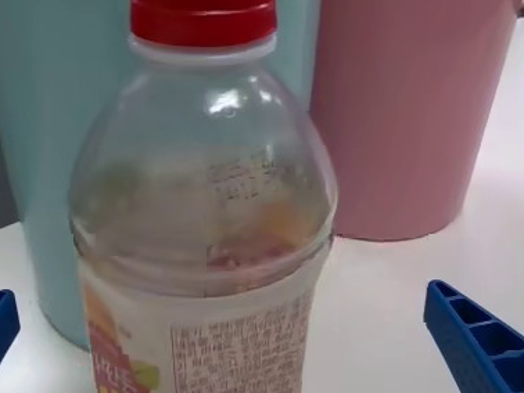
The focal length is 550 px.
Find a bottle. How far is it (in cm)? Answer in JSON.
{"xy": [201, 226], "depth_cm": 11.1}
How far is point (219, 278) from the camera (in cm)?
11.5
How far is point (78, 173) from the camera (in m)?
0.128
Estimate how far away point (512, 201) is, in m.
0.394
